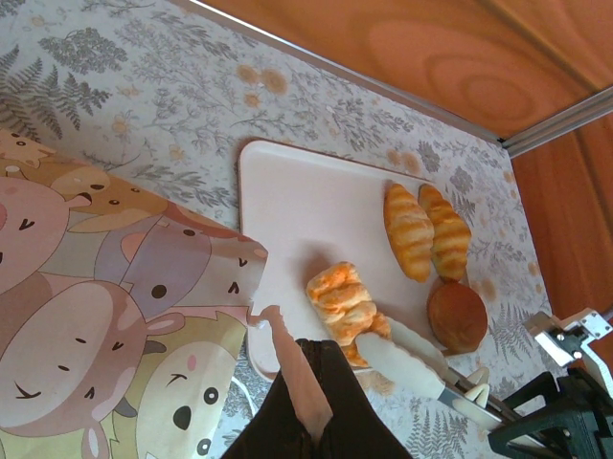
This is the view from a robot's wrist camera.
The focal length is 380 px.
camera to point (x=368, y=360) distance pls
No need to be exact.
Point (x=368, y=360) appears at a camera distance of 0.38 meters.
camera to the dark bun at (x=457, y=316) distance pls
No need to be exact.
The dark bun at (x=457, y=316) appears at a camera distance of 0.49 meters.
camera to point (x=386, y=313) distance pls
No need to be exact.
Point (x=386, y=313) appears at a camera distance of 0.48 meters.
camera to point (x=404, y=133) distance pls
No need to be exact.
Point (x=404, y=133) appears at a camera distance of 0.64 meters.
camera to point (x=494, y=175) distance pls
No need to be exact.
Point (x=494, y=175) appears at a camera distance of 0.77 meters.
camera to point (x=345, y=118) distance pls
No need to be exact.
Point (x=345, y=118) appears at a camera distance of 0.56 meters.
